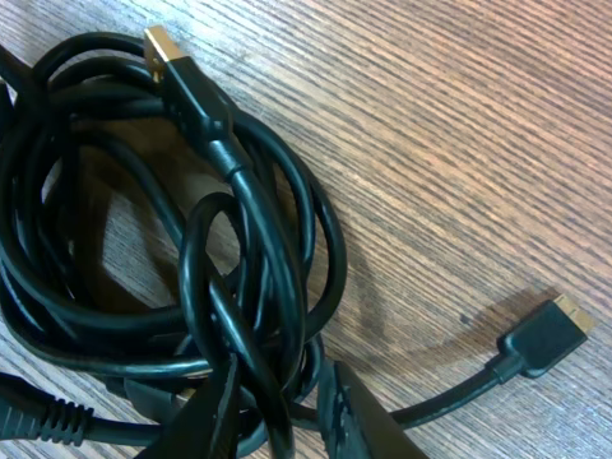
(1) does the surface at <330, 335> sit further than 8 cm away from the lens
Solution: yep
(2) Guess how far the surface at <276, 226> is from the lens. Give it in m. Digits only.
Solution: 0.103
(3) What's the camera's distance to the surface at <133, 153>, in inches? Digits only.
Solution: 5.2
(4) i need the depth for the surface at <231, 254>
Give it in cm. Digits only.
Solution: 14.6
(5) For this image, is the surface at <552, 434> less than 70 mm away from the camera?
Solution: nope
